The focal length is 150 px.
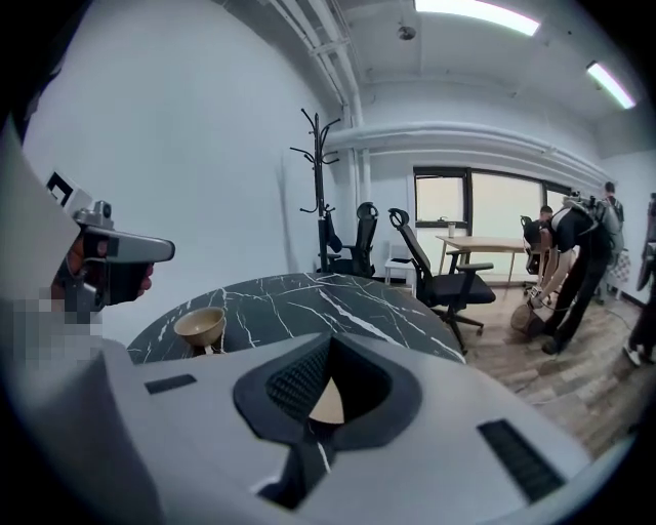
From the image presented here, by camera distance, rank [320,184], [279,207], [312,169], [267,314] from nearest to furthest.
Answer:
[267,314] → [320,184] → [279,207] → [312,169]

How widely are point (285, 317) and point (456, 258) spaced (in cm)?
159.8

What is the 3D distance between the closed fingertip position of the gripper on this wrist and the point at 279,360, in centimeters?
4.7

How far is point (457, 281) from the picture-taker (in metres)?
1.097

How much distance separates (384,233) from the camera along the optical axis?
2.179m

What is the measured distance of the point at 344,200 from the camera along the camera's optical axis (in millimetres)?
2166

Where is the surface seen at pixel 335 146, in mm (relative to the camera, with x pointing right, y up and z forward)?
(43, 1522, 1819)

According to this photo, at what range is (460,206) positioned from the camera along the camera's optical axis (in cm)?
197.4

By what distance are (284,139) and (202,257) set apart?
44.40 inches

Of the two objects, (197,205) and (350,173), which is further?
(350,173)

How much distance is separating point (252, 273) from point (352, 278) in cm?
63.9

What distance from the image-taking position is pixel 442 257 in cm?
192.6

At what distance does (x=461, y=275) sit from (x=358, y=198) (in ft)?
5.154

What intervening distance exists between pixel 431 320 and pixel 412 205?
2.103m

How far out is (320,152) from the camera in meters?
0.934

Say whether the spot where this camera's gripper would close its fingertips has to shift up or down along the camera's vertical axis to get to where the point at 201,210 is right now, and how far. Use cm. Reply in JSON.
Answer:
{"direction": "up", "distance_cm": 27.5}

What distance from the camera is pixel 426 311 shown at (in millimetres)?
355

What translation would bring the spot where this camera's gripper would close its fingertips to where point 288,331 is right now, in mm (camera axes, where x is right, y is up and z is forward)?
(-91, -111, 211)

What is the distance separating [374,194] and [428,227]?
3.381ft

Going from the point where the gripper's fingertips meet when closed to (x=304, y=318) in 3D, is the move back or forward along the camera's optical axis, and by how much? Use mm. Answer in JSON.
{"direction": "forward", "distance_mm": 263}

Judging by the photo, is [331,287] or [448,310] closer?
[331,287]

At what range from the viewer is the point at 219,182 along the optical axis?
0.646 metres

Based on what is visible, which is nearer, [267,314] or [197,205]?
[267,314]

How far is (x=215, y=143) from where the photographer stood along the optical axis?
1.889 ft

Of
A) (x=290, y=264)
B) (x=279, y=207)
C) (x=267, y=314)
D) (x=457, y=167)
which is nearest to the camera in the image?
(x=267, y=314)

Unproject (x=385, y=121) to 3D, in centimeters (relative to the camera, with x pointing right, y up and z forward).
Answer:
(75.1, 192.8, 168.0)

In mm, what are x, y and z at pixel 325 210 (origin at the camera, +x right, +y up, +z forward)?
(-49, 330, 1037)
